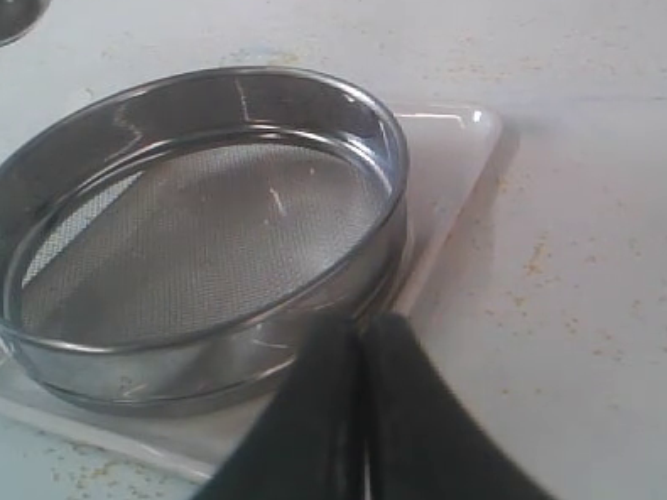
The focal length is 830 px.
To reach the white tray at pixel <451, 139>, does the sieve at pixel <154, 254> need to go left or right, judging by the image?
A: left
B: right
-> B
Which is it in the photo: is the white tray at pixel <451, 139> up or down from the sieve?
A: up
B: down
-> A
